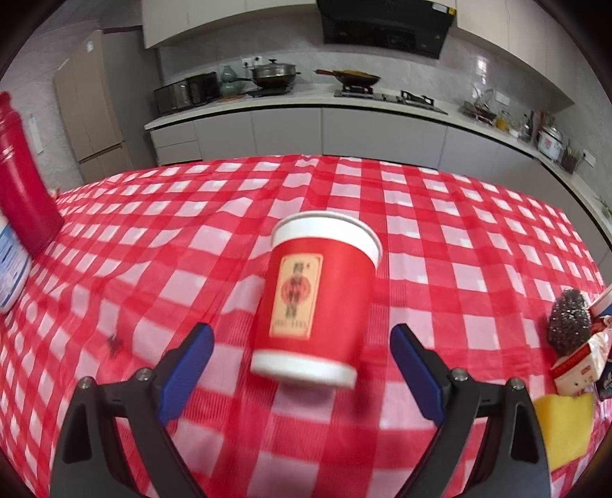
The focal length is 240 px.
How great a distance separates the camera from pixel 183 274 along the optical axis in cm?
18.9

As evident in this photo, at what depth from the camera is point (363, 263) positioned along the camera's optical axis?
118 millimetres

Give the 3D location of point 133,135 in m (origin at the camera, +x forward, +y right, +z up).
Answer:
(1.318, -1.319, 1.003)

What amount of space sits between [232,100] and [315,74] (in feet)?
2.261

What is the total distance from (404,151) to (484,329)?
4.672ft

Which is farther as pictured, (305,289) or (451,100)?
(451,100)

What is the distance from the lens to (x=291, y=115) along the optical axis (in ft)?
3.997

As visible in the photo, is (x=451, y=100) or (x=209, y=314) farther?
(x=451, y=100)

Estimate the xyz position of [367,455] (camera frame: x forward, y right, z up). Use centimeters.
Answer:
(9.4, 3.9, -11.0)

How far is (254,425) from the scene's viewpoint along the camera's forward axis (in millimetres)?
111

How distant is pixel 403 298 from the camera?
0.166 metres

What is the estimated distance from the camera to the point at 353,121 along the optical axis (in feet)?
3.870

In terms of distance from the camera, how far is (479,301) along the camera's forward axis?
156mm

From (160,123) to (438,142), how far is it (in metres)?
1.963

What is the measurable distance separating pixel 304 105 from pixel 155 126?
1.156 metres

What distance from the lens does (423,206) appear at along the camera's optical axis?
248 mm

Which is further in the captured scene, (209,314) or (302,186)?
(302,186)

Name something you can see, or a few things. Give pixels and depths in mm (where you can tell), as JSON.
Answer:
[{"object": "tall red bottle", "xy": [19, 184]}, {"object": "steel scourer", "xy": [568, 318]}, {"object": "red paper cup", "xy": [318, 303], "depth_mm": 103}]
